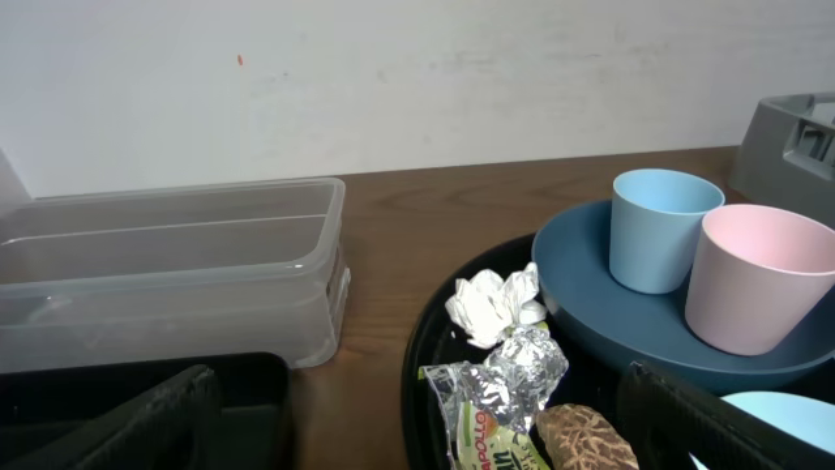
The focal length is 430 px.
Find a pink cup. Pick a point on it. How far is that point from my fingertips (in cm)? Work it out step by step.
Where the fingertips would meet: pixel (416, 385), depth ≈ 9.5 cm
Pink cup: pixel (789, 274), depth ≈ 23.1 cm
Forward = object depth - fingertip depth = 23.1 - 9.5 = 13.6 cm
Right of the fingertips ≈ 20.5 cm
Down from the fingertips ≈ -1.2 cm
Straight-line distance = sqrt(forward^2 + right^2 + down^2) = sqrt(13.6^2 + 20.5^2 + (-1.2)^2) = 24.6 cm
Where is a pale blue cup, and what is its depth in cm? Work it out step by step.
Location: (666, 197)
Opposite edges: (661, 293), (670, 171)
Size in the image = sqrt((670 - 661)^2 + (293 - 171)^2) = 122 px
Real size ≈ 9.8 cm
Depth = focal length * real size / size in the image = 430 * 9.8 / 122 = 34.5 cm
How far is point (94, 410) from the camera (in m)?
0.280
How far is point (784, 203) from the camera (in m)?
0.430
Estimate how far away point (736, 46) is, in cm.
54.2
